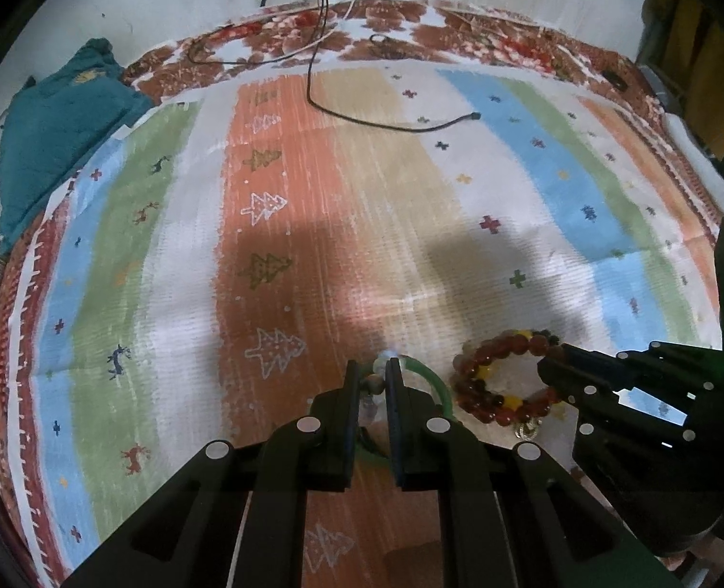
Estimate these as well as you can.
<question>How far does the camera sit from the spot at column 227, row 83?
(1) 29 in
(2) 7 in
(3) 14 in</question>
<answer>3</answer>
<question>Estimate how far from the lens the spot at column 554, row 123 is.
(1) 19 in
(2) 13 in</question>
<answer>2</answer>
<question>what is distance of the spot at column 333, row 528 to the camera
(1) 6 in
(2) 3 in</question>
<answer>1</answer>
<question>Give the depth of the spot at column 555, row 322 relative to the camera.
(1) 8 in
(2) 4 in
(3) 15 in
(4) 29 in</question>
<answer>1</answer>
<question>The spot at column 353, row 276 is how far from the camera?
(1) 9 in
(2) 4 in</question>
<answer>1</answer>
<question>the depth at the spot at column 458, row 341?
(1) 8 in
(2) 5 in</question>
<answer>1</answer>
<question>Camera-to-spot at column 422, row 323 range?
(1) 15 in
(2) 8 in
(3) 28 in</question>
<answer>2</answer>
